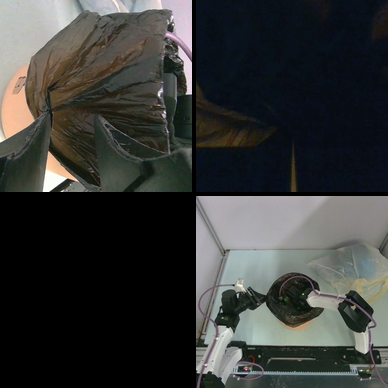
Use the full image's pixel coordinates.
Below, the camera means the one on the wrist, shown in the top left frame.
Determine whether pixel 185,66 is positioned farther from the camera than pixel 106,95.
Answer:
Yep
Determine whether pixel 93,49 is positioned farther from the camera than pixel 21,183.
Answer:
Yep
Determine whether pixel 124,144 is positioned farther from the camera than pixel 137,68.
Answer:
Nope
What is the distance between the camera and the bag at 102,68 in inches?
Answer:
5.7 inches
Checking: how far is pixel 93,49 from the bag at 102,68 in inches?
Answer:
0.8 inches
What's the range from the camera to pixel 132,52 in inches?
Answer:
5.7 inches
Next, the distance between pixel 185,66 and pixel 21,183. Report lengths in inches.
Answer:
33.3 inches
